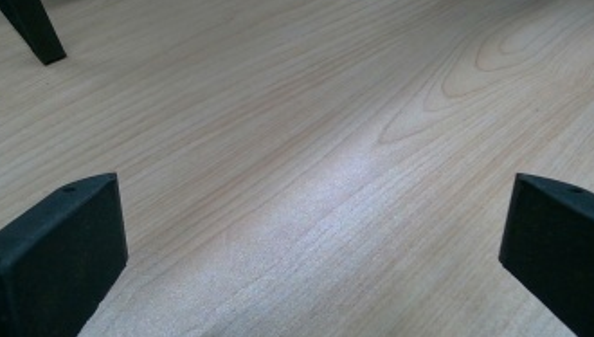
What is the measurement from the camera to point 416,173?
14.5 centimetres

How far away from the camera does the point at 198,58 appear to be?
189 millimetres

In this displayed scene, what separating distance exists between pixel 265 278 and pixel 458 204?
0.230 ft

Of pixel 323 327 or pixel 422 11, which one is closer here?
pixel 323 327

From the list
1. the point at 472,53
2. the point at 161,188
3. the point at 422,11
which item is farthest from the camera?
the point at 422,11

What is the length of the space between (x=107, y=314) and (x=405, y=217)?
9.7 centimetres

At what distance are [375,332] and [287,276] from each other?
0.029m

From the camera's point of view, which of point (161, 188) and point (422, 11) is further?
point (422, 11)

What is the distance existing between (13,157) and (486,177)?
0.180 meters

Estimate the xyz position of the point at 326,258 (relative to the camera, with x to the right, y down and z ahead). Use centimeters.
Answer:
(0.9, 2.8, 12.3)

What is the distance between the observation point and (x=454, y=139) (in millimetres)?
156

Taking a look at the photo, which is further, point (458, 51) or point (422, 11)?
point (422, 11)

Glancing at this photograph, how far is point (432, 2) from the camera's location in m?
0.224

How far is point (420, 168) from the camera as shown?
14.6 cm

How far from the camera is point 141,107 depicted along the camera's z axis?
0.167m

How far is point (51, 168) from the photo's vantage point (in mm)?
144

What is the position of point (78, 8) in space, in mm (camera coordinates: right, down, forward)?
(-130, -95, 222)

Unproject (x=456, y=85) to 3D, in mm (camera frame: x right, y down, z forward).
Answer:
(70, -37, 177)

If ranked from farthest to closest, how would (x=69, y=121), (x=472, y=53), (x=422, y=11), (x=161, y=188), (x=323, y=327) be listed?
1. (x=422, y=11)
2. (x=472, y=53)
3. (x=69, y=121)
4. (x=161, y=188)
5. (x=323, y=327)

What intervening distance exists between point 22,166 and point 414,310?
0.149 meters

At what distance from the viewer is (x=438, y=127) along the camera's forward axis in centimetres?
16.0

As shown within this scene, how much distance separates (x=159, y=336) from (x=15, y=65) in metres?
0.162

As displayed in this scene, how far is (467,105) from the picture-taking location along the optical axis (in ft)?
0.554
